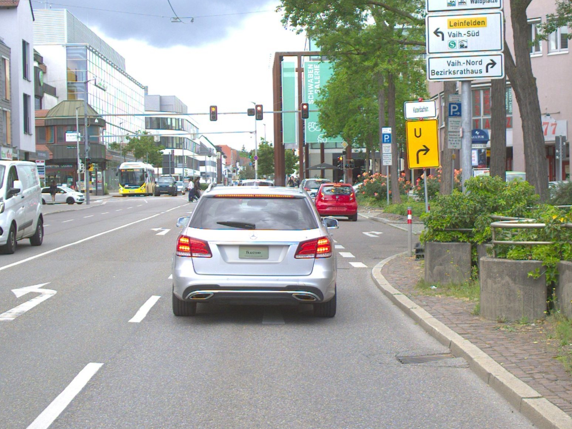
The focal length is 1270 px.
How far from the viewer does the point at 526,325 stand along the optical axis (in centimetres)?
1260

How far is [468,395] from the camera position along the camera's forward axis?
9054 millimetres

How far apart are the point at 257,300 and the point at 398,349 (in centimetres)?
186

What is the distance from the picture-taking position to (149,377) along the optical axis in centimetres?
993

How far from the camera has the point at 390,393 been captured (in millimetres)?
9249

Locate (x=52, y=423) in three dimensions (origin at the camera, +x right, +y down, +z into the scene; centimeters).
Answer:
(-147, 131, 798)

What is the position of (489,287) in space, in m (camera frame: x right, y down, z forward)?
(2.53, 0.91, 15.78)

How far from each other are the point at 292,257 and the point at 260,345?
1.37 m

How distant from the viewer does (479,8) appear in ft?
80.9

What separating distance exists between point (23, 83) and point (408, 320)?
61881 millimetres

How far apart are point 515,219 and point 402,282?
9.84 ft

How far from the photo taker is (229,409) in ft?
27.9

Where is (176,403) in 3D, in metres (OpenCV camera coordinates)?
(-0.76, 1.30, 8.80)

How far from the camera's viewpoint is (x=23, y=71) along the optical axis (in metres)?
73.2

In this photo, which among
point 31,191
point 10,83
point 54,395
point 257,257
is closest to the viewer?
point 54,395

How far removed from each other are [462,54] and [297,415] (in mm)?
17387

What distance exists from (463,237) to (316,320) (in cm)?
403

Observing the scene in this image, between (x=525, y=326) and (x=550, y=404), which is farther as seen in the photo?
(x=525, y=326)

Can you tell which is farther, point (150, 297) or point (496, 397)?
point (150, 297)

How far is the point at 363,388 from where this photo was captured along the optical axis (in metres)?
9.35

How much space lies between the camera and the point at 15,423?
794 cm

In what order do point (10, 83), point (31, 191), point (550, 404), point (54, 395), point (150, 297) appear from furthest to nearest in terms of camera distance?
point (10, 83)
point (31, 191)
point (150, 297)
point (54, 395)
point (550, 404)

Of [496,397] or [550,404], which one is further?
[496,397]
